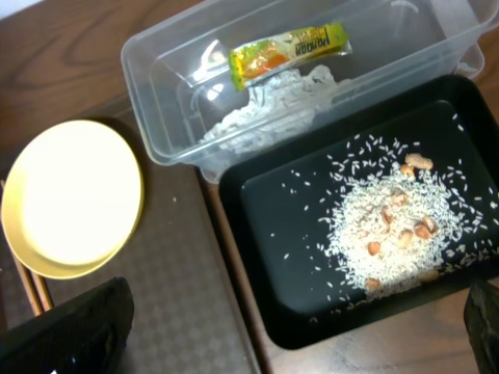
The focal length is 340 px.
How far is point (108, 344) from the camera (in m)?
0.088
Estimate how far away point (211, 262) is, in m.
0.371
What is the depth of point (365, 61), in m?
0.376
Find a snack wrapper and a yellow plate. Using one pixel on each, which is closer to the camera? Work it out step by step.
Snack wrapper: at (266, 56), depth: about 36.6 cm
Yellow plate: at (72, 202), depth: about 40.9 cm
Compare the depths: 36.6 < 40.9
Closer: snack wrapper
